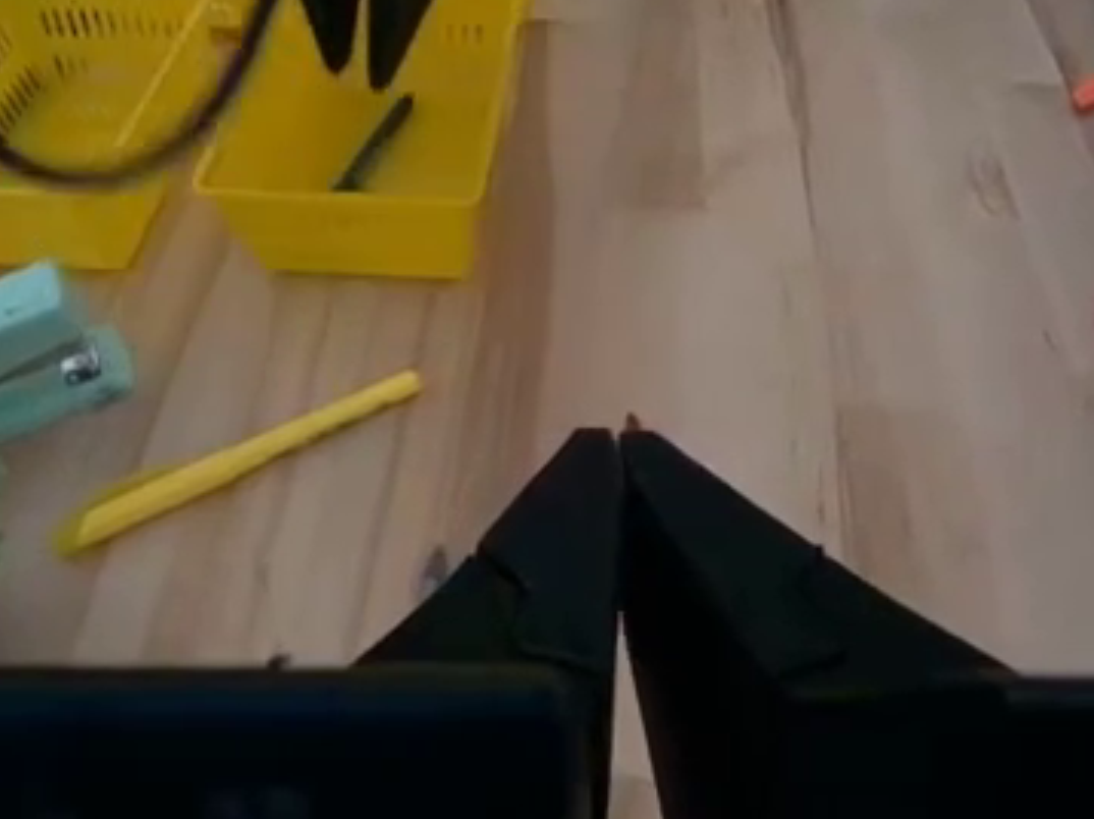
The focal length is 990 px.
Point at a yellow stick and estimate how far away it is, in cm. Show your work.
Position in the image: (151, 493)
Edges: (60, 536), (416, 374)
Apparent size = √((416 − 60)² + (536 − 374)²) = 391 px
Real size ≈ 13.4 cm
Depth = focal length × real size ÷ apparent size = 990 × 13.4 ÷ 391 = 33.9 cm
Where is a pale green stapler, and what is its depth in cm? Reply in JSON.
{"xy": [1, 352], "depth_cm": 34.6}
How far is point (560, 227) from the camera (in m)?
0.439
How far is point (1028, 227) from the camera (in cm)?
43.2
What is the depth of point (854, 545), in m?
0.334
